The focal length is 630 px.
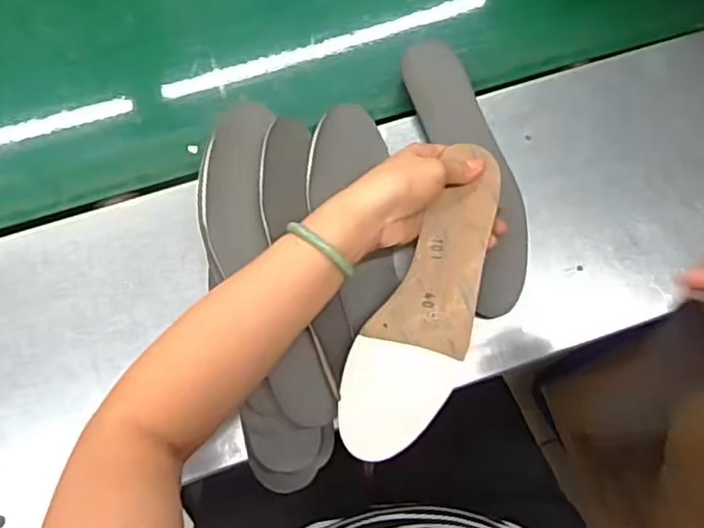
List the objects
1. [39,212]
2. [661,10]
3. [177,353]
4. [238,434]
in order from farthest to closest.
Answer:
[661,10] → [39,212] → [238,434] → [177,353]

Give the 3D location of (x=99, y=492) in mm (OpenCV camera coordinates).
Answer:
(-141, 128, 355)

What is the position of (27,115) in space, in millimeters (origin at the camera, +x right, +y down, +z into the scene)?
(-305, -139, 595)

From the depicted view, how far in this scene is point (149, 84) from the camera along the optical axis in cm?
61.5

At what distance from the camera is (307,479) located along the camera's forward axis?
49.3 cm

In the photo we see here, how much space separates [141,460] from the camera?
1.222 feet

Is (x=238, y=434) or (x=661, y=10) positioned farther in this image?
(x=661, y=10)

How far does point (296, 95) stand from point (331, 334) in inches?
9.56

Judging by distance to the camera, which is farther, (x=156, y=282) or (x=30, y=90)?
(x=30, y=90)

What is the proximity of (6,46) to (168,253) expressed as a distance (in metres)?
0.279

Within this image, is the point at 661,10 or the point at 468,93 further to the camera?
the point at 661,10

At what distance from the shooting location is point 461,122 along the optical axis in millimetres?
578

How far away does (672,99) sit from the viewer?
2.014 feet

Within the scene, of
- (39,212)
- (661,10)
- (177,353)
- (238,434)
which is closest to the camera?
(177,353)

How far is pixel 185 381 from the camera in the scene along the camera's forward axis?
40.5 centimetres

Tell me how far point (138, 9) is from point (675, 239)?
0.559m

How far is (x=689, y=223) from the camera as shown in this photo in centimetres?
57.7

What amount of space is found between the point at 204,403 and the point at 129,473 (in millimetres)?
66

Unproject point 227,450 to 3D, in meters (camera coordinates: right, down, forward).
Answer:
(-0.101, 0.151, 0.512)

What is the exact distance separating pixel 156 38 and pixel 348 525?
1.599 feet

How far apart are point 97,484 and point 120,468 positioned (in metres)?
0.014

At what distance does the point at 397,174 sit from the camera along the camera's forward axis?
45.6cm

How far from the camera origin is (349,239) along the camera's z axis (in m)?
0.452
